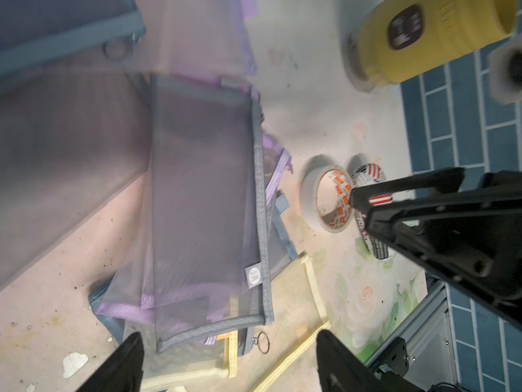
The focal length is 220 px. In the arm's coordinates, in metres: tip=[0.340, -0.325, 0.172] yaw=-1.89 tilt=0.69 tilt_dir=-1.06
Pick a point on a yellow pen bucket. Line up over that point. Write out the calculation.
Yellow pen bucket: at (418, 32)
Going straight down, the gripper lands at: (168, 268)
Error right in the image: about 0.287 m
Error up in the image: about 0.253 m
Image right, in the arm's axes = (cos(yaw), sin(yaw)) = (cos(-1.89), sin(-1.89)) = (-0.314, -0.949)
Image up, in the arm's axes = (-sin(yaw), cos(yaw)) = (0.949, -0.314)
Move = error right * image right + error up * image up = 0.287 * (-0.314, -0.949) + 0.253 * (0.949, -0.314) = (0.150, -0.352) m
New position = tip + move = (0.340, -0.325) + (0.150, -0.352) = (0.490, -0.677) m
Length of the move = sqrt(0.150^2 + (-0.352)^2) = 0.383 m
Already lined up (within 0.02 m)? 0.383 >= 0.02, so no
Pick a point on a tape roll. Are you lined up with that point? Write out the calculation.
Tape roll: at (326, 189)
Going straight down, the gripper lands at: (168, 268)
Error right in the image: about 0.237 m
Error up in the image: about 0.075 m
Image right, in the arm's axes = (cos(yaw), sin(yaw)) = (cos(-1.89), sin(-1.89)) = (-0.314, -0.949)
Image up, in the arm's axes = (-sin(yaw), cos(yaw)) = (0.949, -0.314)
Move = error right * image right + error up * image up = 0.237 * (-0.314, -0.949) + 0.075 * (0.949, -0.314) = (-0.003, -0.248) m
New position = tip + move = (0.340, -0.325) + (-0.003, -0.248) = (0.337, -0.573) m
Length of the move = sqrt((-0.003)^2 + (-0.248)^2) = 0.248 m
Lined up (within 0.02 m)? 0.248 >= 0.02, so no
